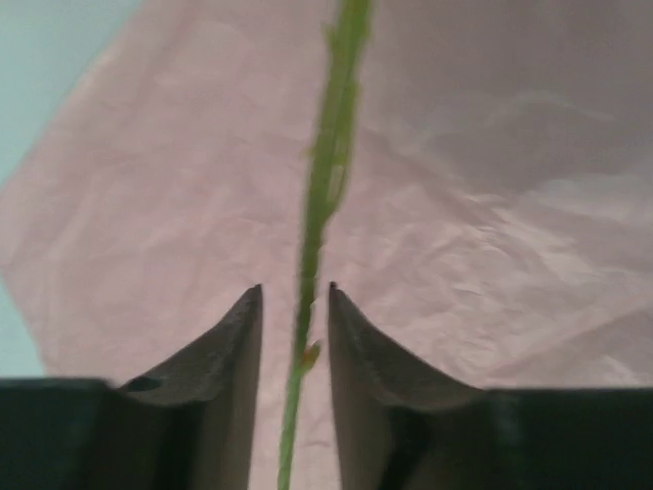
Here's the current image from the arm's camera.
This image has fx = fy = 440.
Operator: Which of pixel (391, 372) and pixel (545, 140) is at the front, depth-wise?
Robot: The nearer one is pixel (391, 372).
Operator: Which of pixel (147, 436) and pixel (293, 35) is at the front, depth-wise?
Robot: The nearer one is pixel (147, 436).
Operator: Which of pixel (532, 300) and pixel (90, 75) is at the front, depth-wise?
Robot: The nearer one is pixel (532, 300).
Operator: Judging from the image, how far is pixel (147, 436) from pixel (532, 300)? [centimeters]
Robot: roughly 18.7 cm
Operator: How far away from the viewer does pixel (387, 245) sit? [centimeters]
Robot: Approximately 21.6 cm.
